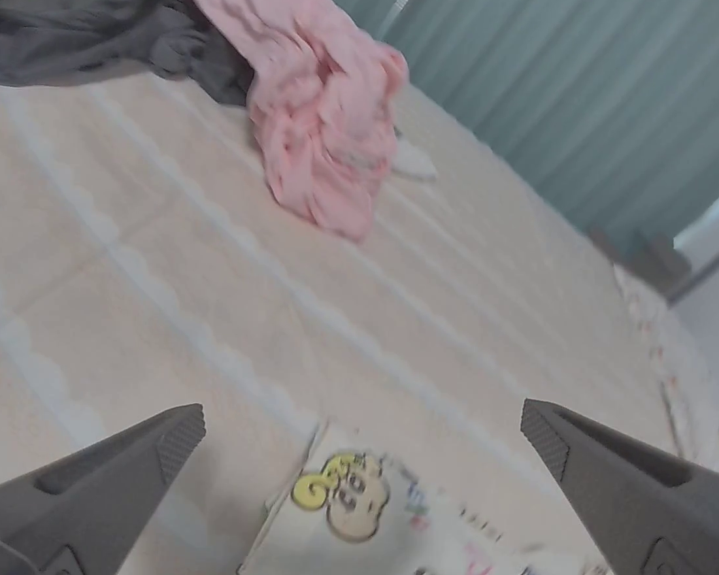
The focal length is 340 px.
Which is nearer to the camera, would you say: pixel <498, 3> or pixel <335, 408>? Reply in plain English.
Pixel <335, 408> sits closer.
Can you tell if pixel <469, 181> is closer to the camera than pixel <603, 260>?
yes
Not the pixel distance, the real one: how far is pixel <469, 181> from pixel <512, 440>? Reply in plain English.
Around 51.9 cm, point to point.
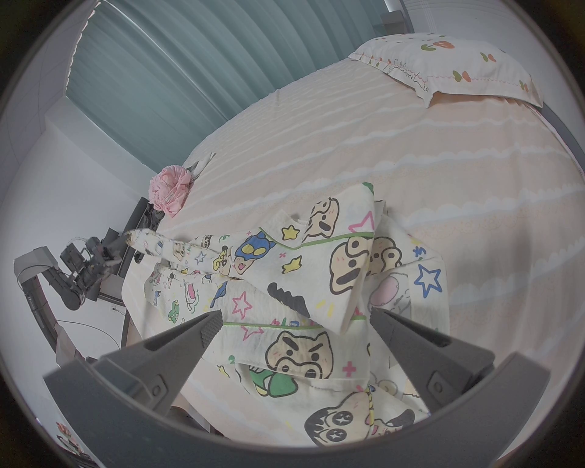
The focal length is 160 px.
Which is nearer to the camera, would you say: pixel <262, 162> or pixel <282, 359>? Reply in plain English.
Pixel <282, 359> sits closer.
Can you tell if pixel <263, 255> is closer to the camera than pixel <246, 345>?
no
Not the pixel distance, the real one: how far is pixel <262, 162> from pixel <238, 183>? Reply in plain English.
Around 7.1 cm, point to point.
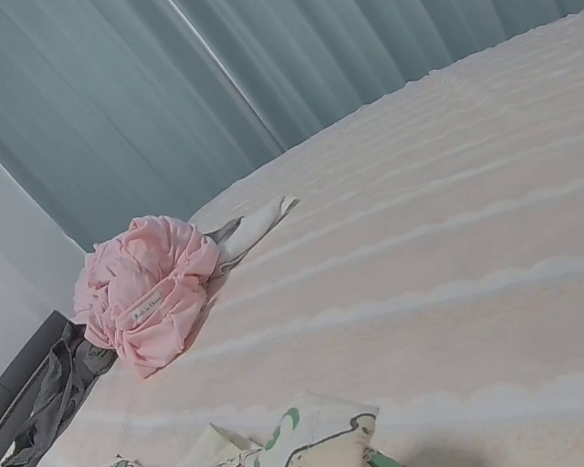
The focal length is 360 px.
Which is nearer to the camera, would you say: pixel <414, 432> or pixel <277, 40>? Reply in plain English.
Pixel <414, 432> sits closer.
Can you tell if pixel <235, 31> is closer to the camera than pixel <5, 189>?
yes
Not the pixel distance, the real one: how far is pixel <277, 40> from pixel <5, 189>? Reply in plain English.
Around 199.9 cm, point to point.
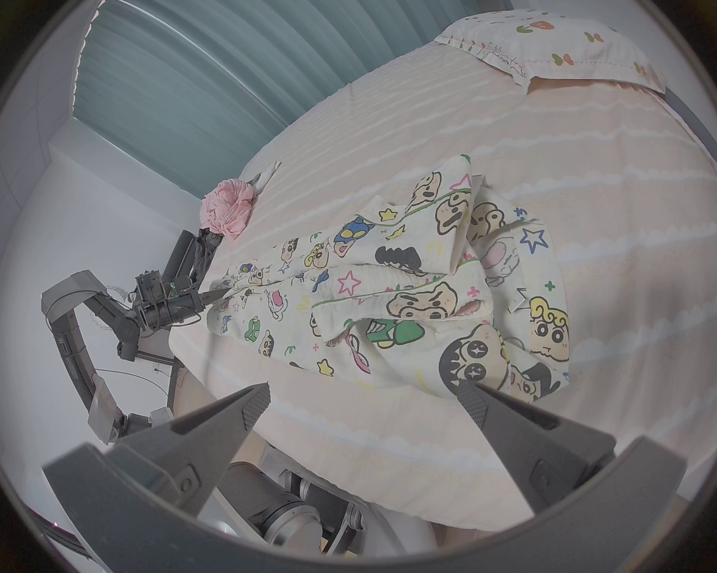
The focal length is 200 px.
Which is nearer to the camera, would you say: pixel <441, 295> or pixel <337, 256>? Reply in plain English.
Pixel <441, 295> sits closer.
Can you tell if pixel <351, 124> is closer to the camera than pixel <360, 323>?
no
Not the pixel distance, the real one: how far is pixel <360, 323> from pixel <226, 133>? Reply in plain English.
Around 213.0 cm, point to point.
